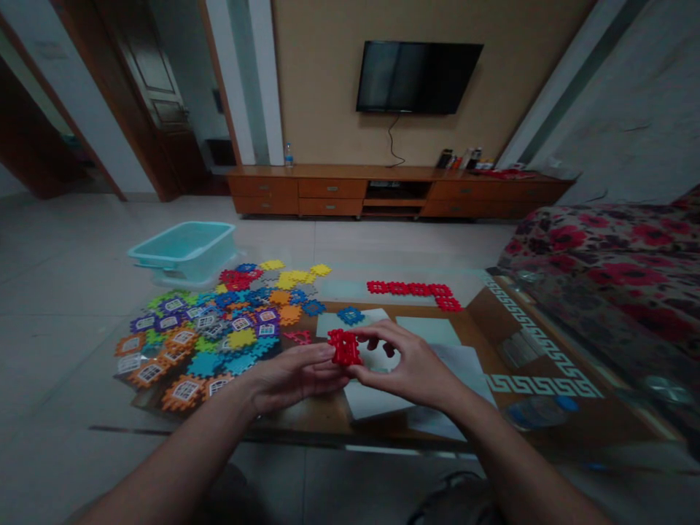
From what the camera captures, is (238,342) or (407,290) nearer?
(238,342)

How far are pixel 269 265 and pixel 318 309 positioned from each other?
25.9 centimetres

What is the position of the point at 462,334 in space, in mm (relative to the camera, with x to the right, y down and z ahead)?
(433, 372, 950)

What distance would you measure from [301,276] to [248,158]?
1.774m

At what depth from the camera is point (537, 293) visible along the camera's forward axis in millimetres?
1198

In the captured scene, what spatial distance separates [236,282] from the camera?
1.918 ft

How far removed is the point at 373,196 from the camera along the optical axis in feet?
6.461

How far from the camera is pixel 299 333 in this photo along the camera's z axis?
0.476m

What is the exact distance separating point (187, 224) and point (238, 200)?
1.271 m

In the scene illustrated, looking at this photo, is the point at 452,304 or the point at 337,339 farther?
the point at 452,304

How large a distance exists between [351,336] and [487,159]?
8.063 ft

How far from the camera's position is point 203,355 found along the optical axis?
39.8 centimetres

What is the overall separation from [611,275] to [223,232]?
1280 mm

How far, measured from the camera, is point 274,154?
1742 millimetres

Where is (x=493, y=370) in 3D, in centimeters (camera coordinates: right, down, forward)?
(47.5, 47.9, 83.2)

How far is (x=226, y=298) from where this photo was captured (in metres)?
0.518

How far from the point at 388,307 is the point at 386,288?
0.797ft

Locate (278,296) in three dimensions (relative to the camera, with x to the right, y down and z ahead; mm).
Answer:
(-178, 110, 540)

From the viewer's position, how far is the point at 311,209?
1822 mm

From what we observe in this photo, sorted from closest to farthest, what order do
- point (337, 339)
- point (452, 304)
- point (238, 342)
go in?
point (337, 339), point (238, 342), point (452, 304)

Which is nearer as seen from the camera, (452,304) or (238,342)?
(238,342)

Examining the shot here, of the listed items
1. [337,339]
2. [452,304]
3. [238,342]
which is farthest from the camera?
[452,304]

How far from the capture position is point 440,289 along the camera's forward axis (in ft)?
2.130
